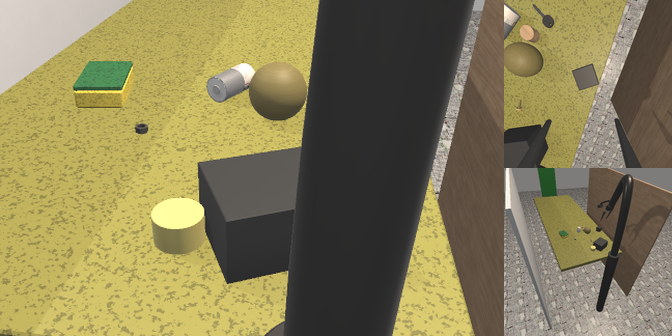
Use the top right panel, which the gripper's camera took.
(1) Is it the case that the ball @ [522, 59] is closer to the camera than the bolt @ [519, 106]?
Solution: yes
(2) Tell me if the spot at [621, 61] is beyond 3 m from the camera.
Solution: no
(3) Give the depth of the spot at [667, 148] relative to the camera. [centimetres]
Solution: 33.5 cm
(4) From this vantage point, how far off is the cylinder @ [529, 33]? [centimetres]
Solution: 18.8 cm
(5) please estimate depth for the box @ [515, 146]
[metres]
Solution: 0.212 m
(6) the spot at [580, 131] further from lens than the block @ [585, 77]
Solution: yes
